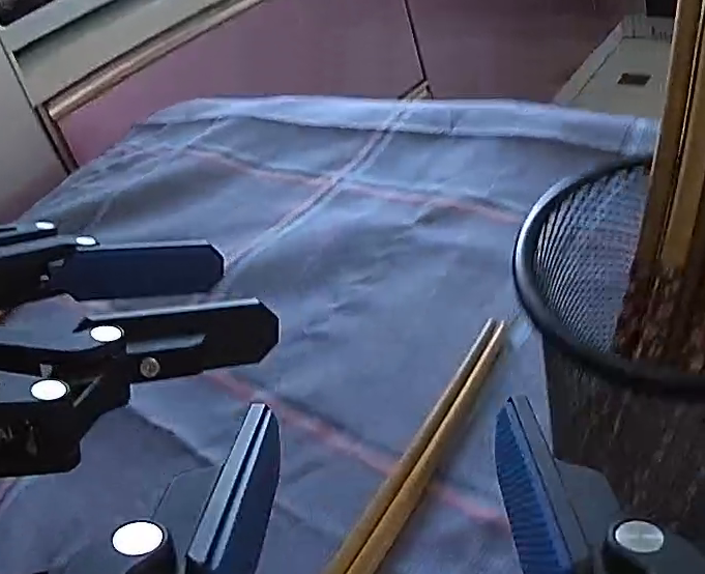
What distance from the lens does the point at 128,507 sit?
247 millimetres

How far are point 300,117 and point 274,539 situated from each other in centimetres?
34.5

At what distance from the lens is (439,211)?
344 millimetres

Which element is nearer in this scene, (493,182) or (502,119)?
(493,182)

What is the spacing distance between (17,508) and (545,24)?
5.901ft

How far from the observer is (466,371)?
0.831 feet

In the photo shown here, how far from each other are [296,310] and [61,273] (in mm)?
137

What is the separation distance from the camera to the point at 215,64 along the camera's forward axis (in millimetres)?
857

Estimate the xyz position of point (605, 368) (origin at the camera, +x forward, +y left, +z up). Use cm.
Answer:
(12.0, -5.1, -1.7)

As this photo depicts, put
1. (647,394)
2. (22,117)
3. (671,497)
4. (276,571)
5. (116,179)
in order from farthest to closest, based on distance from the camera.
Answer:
1. (22,117)
2. (116,179)
3. (276,571)
4. (671,497)
5. (647,394)

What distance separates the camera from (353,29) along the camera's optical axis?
106.1 cm

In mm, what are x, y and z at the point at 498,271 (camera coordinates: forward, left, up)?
(296, -69, 7)

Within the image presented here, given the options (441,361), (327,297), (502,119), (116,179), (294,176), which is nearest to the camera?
(441,361)

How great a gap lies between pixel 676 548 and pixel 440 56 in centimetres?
133.2

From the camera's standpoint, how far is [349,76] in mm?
1077

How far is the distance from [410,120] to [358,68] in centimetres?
72.5

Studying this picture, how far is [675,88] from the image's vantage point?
0.15 metres

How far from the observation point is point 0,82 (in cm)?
55.2

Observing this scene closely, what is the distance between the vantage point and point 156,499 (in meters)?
0.25

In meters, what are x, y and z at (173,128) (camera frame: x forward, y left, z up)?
(0.551, 0.164, 0.142)

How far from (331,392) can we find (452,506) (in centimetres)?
7.9

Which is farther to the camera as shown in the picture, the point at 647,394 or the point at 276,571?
the point at 276,571
